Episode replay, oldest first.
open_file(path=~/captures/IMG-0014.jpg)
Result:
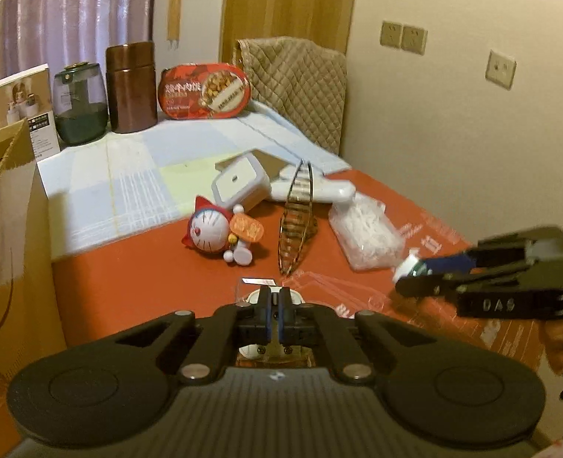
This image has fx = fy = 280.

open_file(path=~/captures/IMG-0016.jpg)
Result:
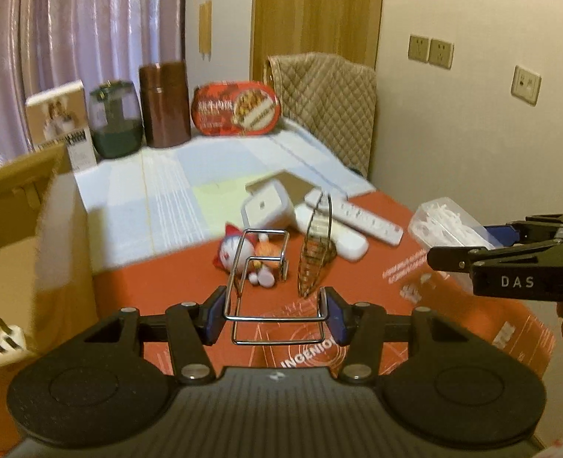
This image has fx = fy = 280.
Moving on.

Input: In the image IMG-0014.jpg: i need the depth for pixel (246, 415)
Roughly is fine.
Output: Pixel (246, 415) sits about 5 centimetres away.
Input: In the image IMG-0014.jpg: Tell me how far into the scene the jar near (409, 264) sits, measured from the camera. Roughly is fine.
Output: Somewhere near 21 centimetres.
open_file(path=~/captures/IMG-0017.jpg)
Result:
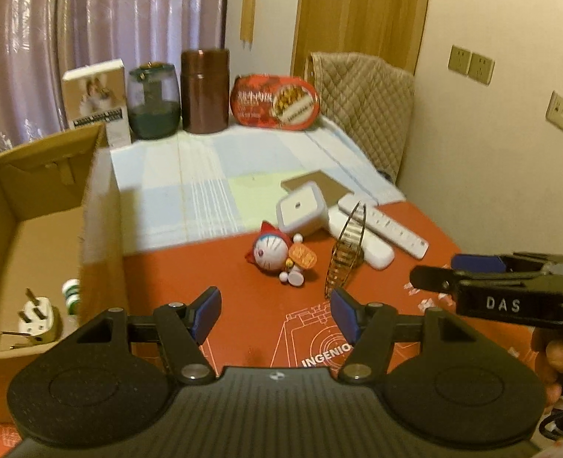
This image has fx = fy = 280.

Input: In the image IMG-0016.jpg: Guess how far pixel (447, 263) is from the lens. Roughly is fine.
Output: Somewhere near 19 centimetres.
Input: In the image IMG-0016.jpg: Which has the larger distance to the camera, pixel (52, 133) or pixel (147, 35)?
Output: Pixel (147, 35) is the farther one.
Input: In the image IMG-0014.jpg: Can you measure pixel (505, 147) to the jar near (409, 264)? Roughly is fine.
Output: Around 68 centimetres.
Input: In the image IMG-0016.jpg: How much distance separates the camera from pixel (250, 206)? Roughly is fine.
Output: Somewhere near 35 centimetres.
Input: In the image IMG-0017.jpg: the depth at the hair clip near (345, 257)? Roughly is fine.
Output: The depth is 32 centimetres.
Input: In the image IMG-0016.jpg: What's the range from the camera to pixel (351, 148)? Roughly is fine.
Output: It's about 89 centimetres away.
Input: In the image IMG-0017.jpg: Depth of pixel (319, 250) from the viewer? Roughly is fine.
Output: 34 centimetres, roughly.
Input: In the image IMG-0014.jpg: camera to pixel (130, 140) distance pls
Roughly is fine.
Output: Around 46 centimetres.
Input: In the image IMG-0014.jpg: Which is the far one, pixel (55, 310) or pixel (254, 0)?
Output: Farther: pixel (254, 0)
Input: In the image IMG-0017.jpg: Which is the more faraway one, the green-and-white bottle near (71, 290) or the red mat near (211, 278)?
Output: The red mat.
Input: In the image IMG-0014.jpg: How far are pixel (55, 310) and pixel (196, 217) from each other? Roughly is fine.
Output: Close to 16 centimetres.
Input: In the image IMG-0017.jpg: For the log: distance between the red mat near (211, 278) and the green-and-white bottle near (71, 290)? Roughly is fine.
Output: I'd say 15 centimetres.
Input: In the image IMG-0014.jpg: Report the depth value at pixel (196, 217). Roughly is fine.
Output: It's roughly 24 centimetres from the lens.
